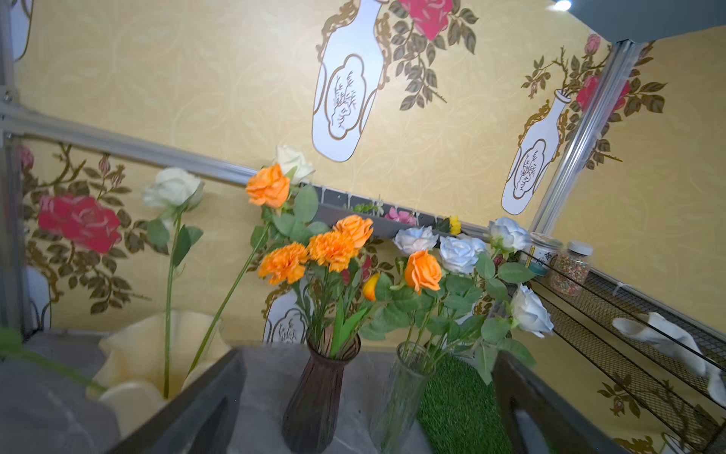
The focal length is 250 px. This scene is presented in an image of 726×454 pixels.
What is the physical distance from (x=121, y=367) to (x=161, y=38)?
48.1 cm

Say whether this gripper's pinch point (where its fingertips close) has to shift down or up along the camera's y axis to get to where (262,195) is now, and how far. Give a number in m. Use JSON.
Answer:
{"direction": "up", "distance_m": 0.085}

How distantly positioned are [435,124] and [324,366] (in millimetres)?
547

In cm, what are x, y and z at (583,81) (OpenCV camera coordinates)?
(59.4, -35.4, 68.9)

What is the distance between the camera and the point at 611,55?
0.68 meters

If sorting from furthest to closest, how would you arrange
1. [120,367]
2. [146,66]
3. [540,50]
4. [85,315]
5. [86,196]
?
[540,50] > [85,315] > [86,196] > [146,66] > [120,367]

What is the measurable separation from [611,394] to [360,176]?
739 mm

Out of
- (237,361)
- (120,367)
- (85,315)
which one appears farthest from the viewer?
(85,315)

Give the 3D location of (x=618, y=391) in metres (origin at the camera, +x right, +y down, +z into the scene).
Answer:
(0.563, 0.357, 0.563)

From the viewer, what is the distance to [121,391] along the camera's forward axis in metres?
0.27

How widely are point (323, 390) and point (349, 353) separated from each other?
82 millimetres

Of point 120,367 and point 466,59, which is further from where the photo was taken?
point 466,59

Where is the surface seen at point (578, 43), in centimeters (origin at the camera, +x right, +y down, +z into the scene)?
(54.8, -42.4, 65.0)

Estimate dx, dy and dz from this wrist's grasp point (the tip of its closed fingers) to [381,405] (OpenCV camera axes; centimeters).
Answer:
(3.3, 29.9, 41.5)

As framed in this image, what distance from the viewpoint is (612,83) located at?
2.216ft

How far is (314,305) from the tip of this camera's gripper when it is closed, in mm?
355

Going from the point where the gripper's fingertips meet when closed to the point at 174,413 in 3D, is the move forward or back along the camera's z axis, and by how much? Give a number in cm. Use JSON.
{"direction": "back", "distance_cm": 3.0}

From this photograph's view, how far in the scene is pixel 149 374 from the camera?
356mm

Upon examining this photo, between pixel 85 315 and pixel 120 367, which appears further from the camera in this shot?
pixel 85 315

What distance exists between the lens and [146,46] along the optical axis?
0.43 m

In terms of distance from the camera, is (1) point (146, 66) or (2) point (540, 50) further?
(2) point (540, 50)

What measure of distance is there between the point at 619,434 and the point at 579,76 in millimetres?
809

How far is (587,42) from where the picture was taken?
65.5 centimetres

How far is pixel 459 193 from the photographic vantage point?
70.6 centimetres

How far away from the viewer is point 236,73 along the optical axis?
0.48 metres

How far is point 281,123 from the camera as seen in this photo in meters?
0.53

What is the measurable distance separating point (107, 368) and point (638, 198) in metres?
1.01
